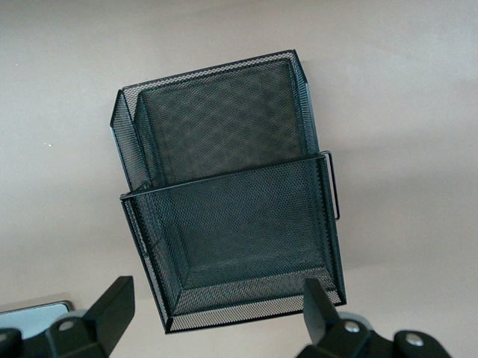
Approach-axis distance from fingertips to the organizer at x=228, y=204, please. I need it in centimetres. 33
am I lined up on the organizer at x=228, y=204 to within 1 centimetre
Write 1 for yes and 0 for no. 0
